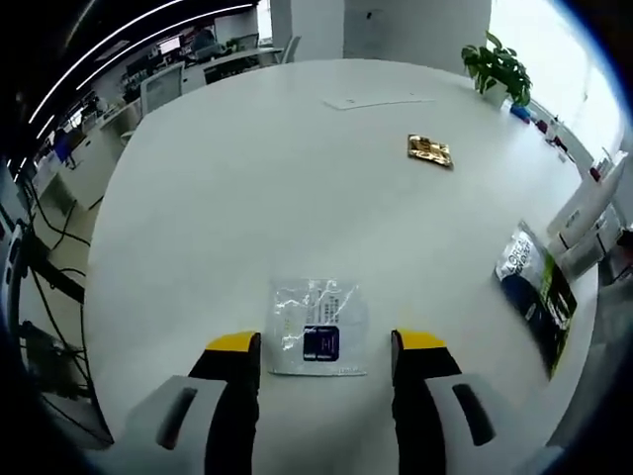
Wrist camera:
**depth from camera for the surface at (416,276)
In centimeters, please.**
Roughly 14.3 centimeters.

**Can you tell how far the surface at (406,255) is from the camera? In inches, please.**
Roughly 6.0 inches.

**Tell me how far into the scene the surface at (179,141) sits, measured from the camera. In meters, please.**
Roughly 0.277 meters.

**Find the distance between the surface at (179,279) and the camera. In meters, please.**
Roughly 0.143 meters.

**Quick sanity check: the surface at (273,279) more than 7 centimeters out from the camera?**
Yes.

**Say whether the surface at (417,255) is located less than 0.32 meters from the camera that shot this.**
Yes.

